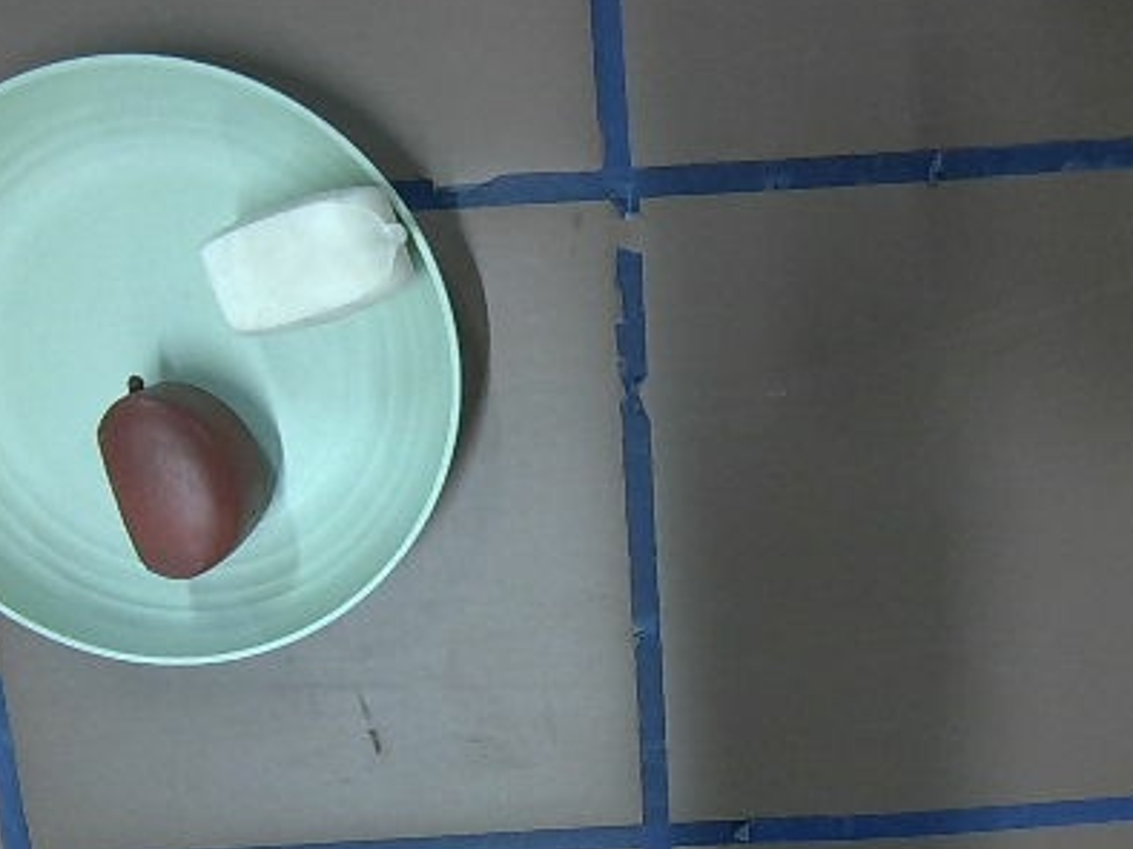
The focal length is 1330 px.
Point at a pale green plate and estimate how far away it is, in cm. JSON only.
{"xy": [30, 276], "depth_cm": 44.8}
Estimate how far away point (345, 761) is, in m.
0.495
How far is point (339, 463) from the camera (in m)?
0.462
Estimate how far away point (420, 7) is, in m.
0.434
